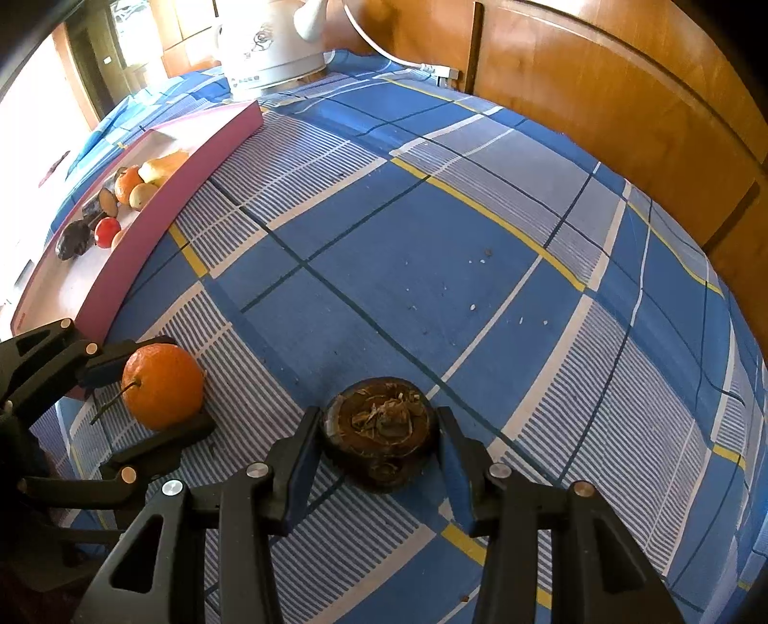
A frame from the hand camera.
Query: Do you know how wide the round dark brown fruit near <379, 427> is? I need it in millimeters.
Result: 42
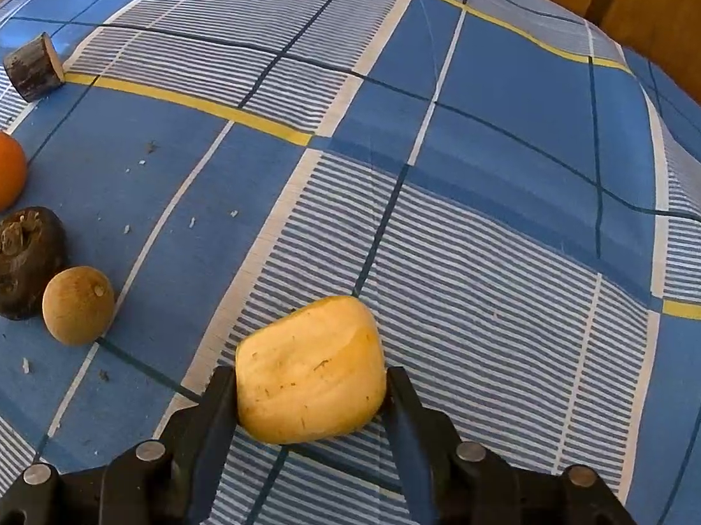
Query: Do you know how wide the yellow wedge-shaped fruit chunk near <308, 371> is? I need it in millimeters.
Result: 41
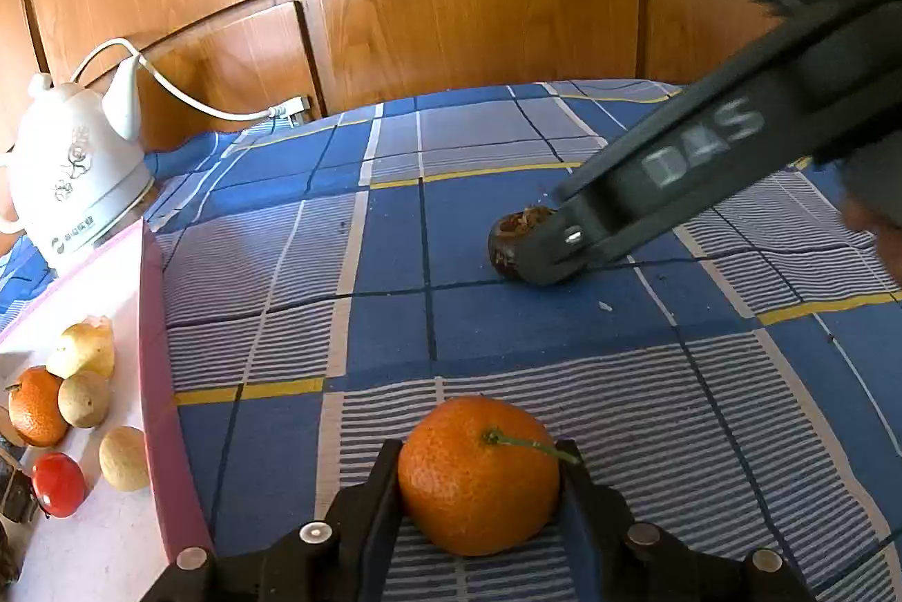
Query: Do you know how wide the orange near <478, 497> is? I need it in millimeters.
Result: 37
